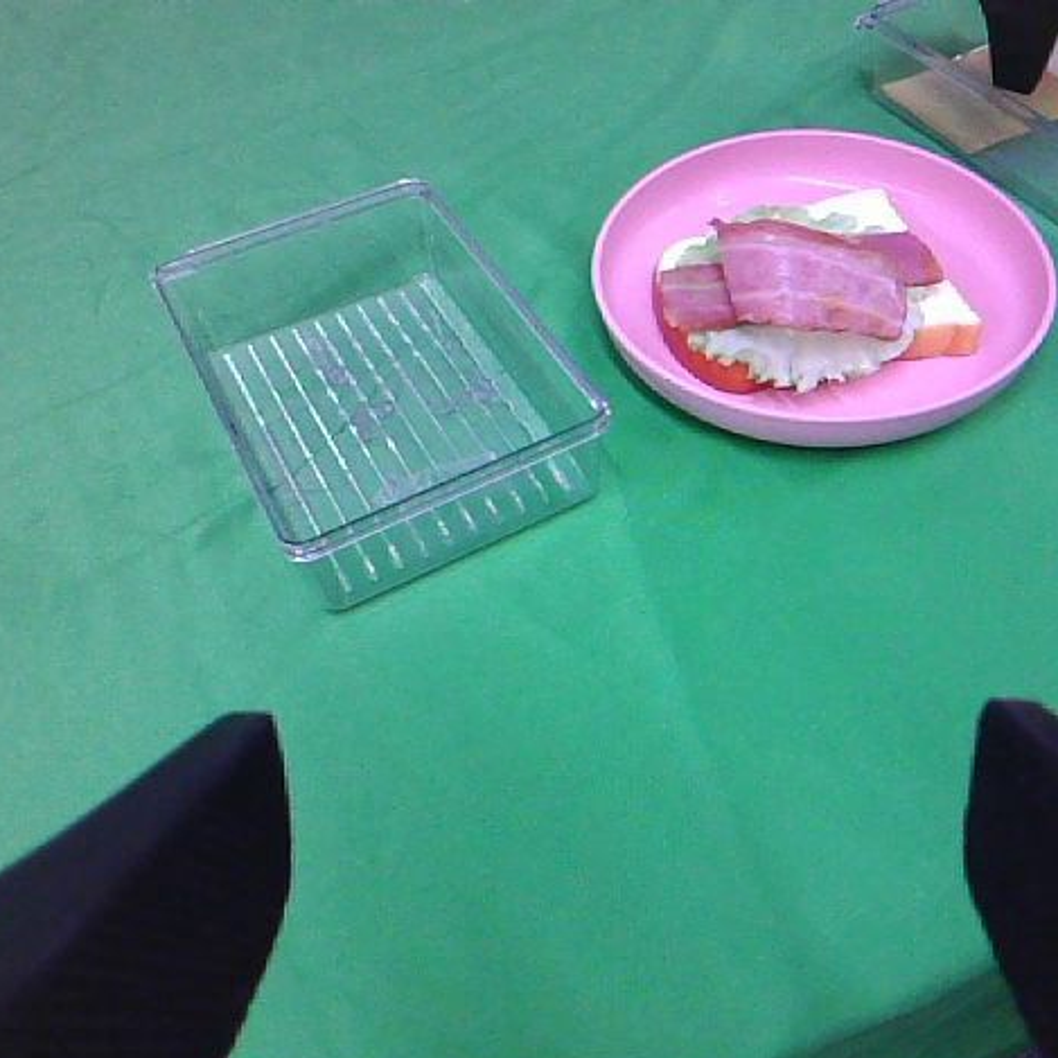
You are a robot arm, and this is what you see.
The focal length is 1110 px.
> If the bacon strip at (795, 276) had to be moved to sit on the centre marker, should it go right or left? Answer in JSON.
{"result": "left"}
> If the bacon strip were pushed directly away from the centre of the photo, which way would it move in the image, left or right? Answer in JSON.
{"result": "right"}
